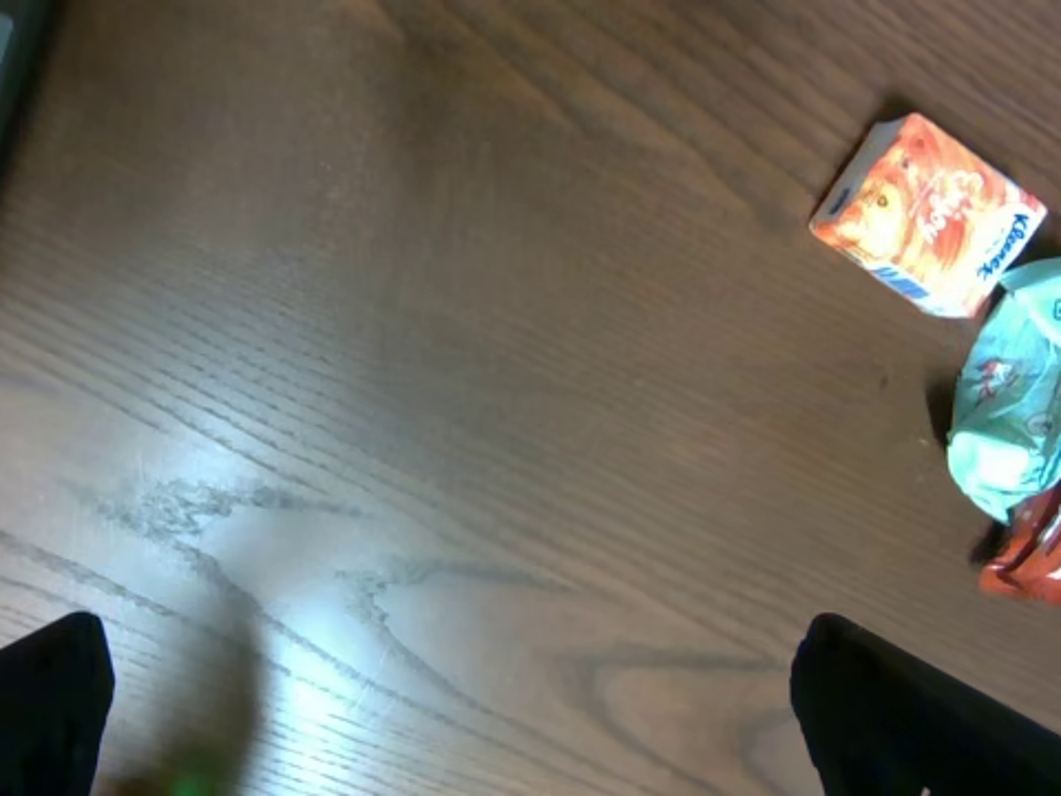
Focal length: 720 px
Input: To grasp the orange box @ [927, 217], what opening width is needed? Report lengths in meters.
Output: 0.074 meters
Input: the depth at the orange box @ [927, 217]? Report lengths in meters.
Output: 0.283 meters
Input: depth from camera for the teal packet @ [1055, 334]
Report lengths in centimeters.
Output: 29.6 centimeters
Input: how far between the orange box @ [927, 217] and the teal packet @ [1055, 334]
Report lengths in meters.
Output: 0.079 meters
